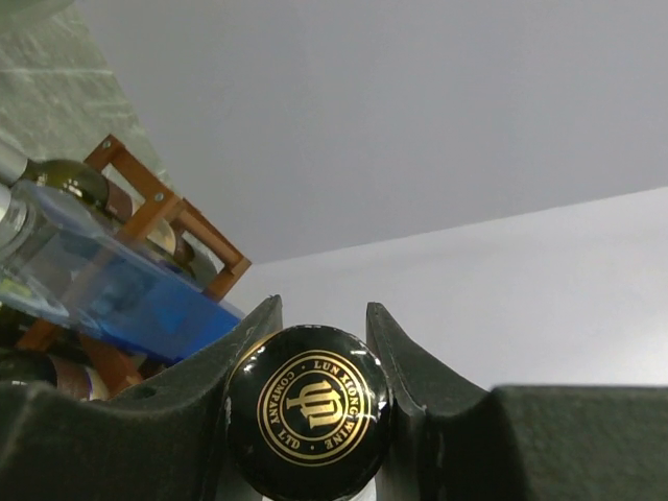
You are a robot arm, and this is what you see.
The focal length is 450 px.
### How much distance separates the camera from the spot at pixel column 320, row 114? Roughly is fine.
68cm

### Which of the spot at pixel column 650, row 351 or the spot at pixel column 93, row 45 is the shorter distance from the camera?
The spot at pixel column 650, row 351

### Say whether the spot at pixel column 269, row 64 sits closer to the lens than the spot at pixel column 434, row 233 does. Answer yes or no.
Yes

